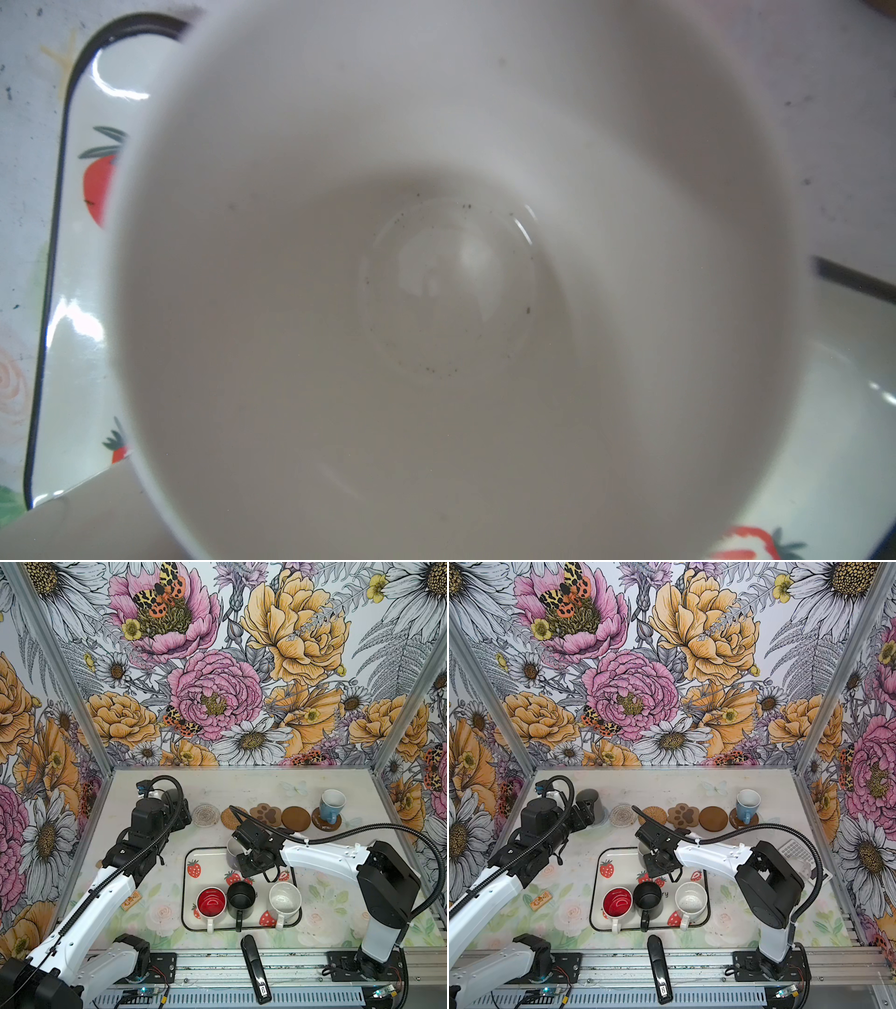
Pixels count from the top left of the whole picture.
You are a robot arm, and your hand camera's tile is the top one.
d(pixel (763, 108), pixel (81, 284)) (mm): 294
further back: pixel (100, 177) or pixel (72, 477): pixel (72, 477)
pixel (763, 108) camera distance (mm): 108
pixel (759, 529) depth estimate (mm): 124
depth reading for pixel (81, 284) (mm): 153
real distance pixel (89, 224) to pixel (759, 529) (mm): 313
